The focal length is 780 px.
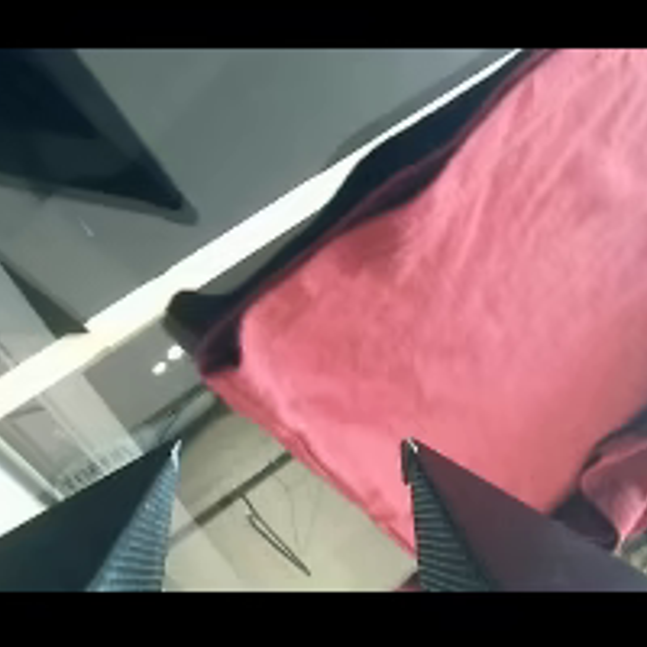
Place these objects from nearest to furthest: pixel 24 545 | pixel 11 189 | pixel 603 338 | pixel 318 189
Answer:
pixel 24 545, pixel 11 189, pixel 318 189, pixel 603 338

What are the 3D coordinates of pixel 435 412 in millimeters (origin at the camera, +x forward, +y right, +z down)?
(285, 41, 32)

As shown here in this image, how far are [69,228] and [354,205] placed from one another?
0.074 metres

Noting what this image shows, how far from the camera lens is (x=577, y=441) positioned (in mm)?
419

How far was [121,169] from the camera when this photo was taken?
0.143 metres

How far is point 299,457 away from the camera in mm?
235

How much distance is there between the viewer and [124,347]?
0.173 m

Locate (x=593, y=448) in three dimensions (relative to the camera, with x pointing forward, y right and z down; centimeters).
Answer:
(44.6, 15.2, 7.1)

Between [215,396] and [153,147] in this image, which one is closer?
[153,147]

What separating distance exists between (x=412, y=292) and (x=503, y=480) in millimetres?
188

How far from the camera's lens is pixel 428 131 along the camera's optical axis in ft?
0.629

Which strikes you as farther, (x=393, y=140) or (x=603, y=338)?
(x=603, y=338)

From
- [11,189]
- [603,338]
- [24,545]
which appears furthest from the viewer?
[603,338]

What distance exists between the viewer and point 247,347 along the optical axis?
0.630 ft

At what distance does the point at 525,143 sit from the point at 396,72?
0.193ft

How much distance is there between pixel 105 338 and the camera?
0.167 meters

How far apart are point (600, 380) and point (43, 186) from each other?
1.011ft

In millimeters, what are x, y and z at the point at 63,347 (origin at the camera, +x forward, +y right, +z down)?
(162, -55, 5)

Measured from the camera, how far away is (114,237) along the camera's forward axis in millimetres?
152

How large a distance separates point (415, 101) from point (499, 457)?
8.50 inches

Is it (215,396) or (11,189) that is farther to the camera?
(215,396)

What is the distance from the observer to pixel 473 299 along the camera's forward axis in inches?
9.90

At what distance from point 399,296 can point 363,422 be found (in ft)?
0.171
